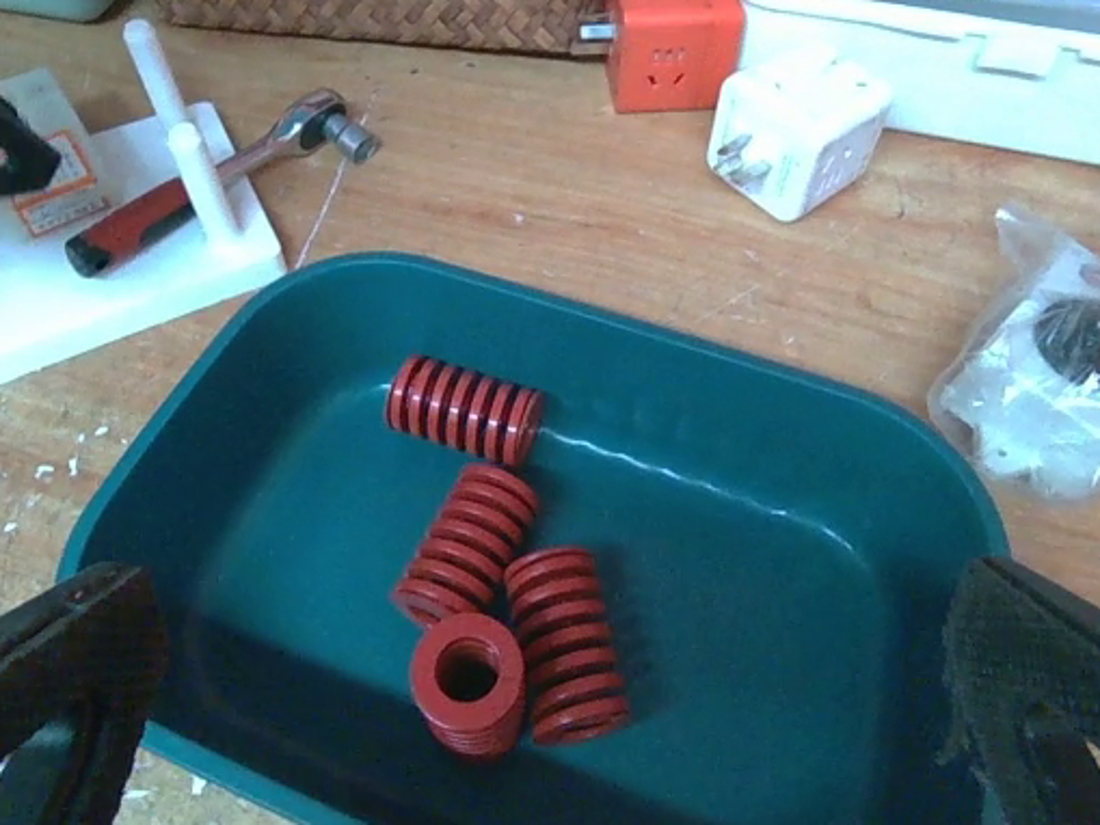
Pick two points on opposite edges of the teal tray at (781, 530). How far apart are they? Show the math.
Real span: about 25.6 cm
Edges: (68, 544), (1005, 544)
Span in pixels = 1005 - 68 = 937 px
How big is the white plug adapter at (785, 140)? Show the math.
Real span: about 7.3 cm
Edges: (749, 198), (837, 59)
Span in pixels = sqrt((837 - 749)^2 + (198 - 59)^2) = 165 px
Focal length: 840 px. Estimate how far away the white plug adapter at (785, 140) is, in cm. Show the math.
Depth = focal length * real span / span in pixels = 840 * 7.3 / 165 = 37.2 cm
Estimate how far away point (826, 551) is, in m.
0.291
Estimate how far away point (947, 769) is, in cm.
21.3
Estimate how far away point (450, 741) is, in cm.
22.2
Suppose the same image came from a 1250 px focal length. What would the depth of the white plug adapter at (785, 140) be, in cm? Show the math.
Depth = focal length * real span / span in pixels = 1250 * 7.3 / 165 = 55.3 cm
